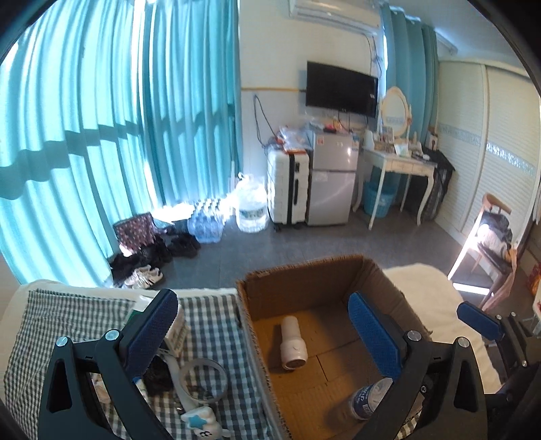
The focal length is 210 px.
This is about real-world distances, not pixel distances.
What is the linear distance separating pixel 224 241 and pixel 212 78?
1455 mm

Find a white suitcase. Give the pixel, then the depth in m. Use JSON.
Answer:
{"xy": [287, 190], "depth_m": 1.580}

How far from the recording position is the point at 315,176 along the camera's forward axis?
154.4cm

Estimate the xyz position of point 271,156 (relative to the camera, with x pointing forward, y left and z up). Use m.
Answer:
(1.589, -0.068, 0.606)

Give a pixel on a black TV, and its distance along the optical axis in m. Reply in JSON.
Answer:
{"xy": [342, 90], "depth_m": 1.433}

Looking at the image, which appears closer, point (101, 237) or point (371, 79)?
point (101, 237)

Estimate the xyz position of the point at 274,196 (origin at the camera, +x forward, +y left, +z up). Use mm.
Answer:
(1612, -90, 281)

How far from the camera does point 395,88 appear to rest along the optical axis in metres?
1.366

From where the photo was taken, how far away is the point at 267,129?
5.538ft

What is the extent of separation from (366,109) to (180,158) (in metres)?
1.850

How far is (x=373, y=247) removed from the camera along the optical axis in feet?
5.125

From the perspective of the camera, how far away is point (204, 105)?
61.60 inches

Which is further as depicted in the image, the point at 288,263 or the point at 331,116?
the point at 331,116

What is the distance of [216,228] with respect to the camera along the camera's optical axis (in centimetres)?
162.6

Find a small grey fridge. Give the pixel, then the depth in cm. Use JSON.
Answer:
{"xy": [333, 186], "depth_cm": 160.5}

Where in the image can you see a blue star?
(200, 420)

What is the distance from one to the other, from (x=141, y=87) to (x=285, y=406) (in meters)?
2.215

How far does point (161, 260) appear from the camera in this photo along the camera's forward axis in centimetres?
137.8

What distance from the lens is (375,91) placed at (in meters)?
1.427

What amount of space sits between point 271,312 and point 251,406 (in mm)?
182

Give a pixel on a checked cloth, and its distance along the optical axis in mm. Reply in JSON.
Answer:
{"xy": [210, 335], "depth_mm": 366}

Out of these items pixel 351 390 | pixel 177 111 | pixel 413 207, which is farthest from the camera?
pixel 413 207
